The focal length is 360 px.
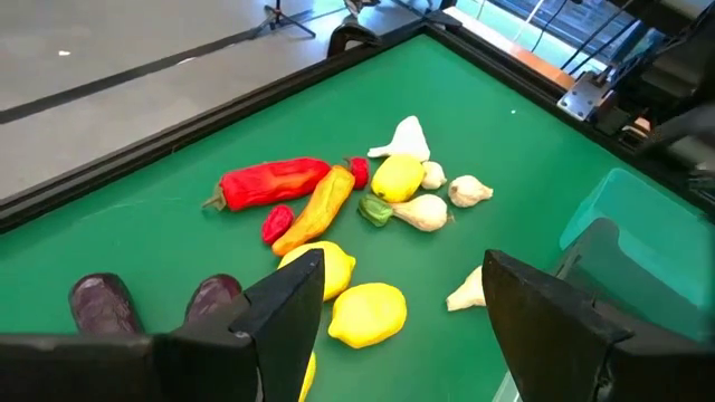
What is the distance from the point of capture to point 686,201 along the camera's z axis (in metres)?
0.545

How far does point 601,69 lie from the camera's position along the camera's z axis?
0.685 metres

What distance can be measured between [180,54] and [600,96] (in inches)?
68.93

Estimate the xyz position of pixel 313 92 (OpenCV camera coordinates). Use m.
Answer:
(-0.065, -0.153, 0.494)

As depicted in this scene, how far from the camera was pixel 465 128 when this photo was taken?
1.722 feet

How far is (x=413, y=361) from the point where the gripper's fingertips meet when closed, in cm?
23.7

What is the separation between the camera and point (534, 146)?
0.538 meters

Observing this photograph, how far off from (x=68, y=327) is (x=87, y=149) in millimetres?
1325

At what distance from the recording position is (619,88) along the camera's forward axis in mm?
553

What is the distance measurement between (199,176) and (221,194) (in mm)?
51

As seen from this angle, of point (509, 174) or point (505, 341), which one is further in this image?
point (509, 174)

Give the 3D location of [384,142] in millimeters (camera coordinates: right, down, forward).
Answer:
(31, -80, 468)

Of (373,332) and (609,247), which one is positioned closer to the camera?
(373,332)

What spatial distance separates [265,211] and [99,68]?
167.8 cm

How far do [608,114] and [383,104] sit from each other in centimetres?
36.5

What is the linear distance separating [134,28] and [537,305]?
7.224 ft

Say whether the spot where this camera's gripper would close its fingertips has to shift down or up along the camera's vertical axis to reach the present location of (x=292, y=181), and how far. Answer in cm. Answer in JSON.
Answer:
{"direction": "up", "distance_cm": 4.2}

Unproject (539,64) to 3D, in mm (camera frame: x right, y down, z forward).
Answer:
(340, -267, 684)

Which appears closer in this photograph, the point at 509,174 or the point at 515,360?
the point at 515,360

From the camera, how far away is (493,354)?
331mm

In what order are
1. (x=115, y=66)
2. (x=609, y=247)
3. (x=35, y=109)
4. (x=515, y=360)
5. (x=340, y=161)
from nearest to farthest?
(x=515, y=360) < (x=609, y=247) < (x=340, y=161) < (x=35, y=109) < (x=115, y=66)

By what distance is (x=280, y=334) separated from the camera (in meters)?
0.074

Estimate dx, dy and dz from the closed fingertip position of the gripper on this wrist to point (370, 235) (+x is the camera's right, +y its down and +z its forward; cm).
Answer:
(0.0, 1.3, 27.1)

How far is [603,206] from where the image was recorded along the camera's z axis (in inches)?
17.87

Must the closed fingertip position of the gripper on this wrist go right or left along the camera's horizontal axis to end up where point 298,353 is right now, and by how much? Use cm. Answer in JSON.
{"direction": "left", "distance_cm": 2.5}

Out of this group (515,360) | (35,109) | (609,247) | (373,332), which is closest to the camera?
(515,360)

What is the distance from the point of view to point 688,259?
0.439 metres
